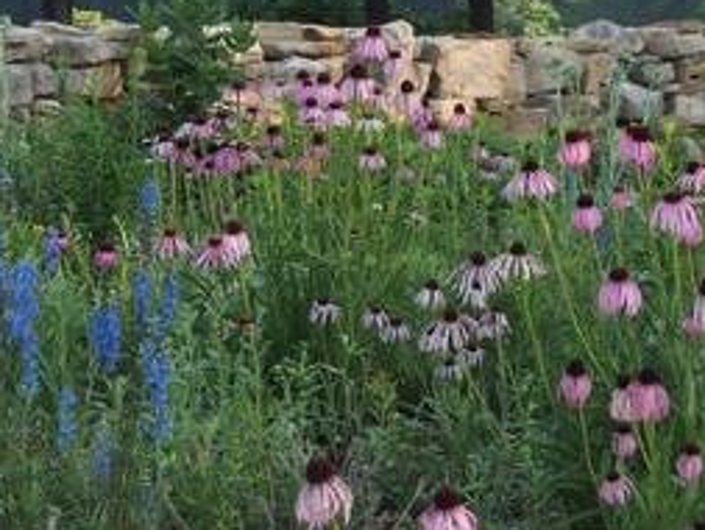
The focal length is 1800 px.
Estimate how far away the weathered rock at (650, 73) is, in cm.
1360.2
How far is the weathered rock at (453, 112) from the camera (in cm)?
1217.2
